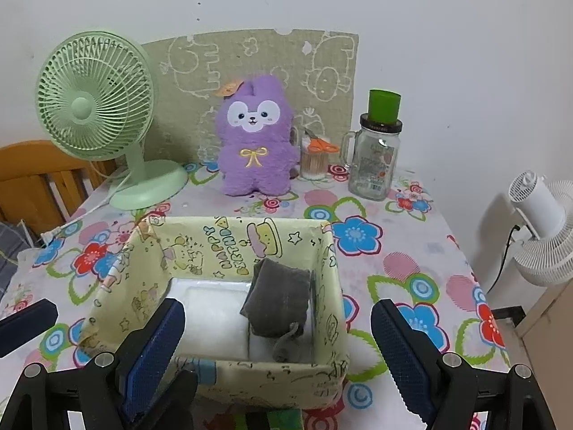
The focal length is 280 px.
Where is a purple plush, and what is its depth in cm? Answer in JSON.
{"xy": [255, 140], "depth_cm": 43.8}
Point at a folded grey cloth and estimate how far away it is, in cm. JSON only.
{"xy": [277, 299], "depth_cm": 24.3}
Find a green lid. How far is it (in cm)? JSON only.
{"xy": [384, 107], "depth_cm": 37.7}
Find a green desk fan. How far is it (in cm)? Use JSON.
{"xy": [100, 104], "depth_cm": 29.9}
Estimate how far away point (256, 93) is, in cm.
45.8
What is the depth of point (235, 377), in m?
0.151
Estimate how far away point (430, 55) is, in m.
0.411
